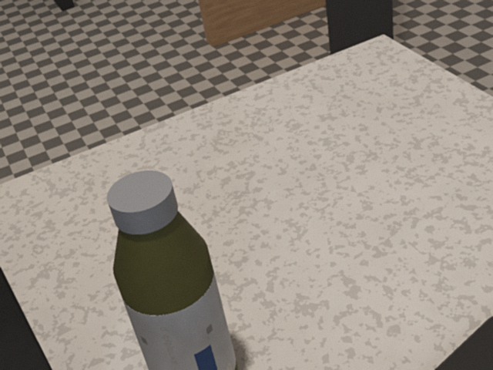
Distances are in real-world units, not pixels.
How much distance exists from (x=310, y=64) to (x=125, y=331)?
0.338m

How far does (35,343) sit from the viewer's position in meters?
0.332

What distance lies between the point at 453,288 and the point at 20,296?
0.931ft

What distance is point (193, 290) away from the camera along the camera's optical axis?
33.6cm

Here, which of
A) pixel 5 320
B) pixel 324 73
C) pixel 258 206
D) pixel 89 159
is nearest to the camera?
pixel 5 320

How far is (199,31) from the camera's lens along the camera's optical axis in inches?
98.20

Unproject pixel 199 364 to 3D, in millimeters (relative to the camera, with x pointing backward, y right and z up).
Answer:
(-363, -24, -91)

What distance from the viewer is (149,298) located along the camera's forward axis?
13.03 inches

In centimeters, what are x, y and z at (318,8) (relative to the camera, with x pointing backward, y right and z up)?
(-248.7, 25.0, 61.5)

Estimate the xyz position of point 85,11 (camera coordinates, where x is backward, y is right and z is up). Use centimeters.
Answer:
(-278.6, -62.6, 67.4)

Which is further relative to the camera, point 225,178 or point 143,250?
point 225,178

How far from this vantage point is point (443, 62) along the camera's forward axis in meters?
2.079

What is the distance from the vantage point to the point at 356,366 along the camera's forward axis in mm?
399

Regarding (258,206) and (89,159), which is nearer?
(258,206)

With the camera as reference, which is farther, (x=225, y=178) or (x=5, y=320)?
(x=225, y=178)

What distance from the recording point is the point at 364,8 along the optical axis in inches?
69.45

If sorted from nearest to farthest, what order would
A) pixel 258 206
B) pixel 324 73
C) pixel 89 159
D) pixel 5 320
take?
pixel 5 320, pixel 258 206, pixel 89 159, pixel 324 73

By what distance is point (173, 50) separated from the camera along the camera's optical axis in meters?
2.407

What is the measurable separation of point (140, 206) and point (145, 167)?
0.275m

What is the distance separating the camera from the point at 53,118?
2.168 meters

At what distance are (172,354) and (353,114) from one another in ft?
1.016

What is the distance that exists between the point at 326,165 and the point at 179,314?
0.796 ft
